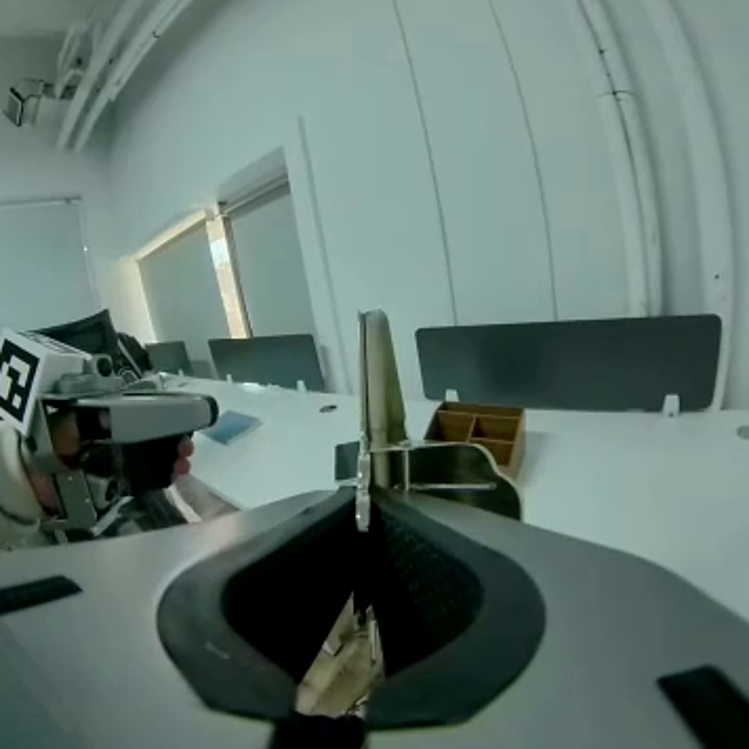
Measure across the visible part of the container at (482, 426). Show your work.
True size: about 20.1 cm
Opposite edges: (430, 427), (522, 442)
Size in pixels = sqrt((522 - 430)^2 + (442 - 427)^2) = 93 px
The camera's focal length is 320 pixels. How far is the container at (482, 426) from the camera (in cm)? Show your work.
Distance = focal length * true size / size in pixels = 320 * 20.1 / 93 = 69.2 cm
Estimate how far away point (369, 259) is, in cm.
110.3
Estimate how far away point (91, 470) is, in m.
0.208
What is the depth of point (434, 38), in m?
0.782
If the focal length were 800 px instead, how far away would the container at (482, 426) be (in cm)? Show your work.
Distance = focal length * true size / size in pixels = 800 * 20.1 / 93 = 172.9 cm
